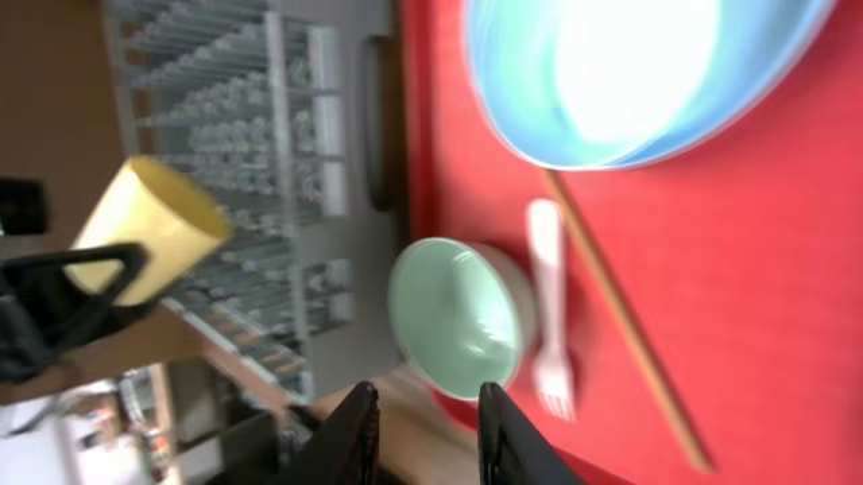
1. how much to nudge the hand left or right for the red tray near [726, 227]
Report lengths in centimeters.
Right: 15.3 cm
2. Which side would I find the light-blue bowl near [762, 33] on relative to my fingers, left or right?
Right
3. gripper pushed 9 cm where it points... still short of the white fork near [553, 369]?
Yes
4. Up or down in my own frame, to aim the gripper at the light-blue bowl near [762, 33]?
Up
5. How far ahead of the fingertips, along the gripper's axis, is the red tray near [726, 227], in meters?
About 0.136 m
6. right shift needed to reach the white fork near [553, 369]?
Yes
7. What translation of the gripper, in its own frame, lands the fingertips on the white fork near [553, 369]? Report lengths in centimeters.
Right: 8.6 cm, down: 13.5 cm, forward: 16.8 cm
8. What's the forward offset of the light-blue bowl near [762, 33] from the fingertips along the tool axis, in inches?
About 5.5 in
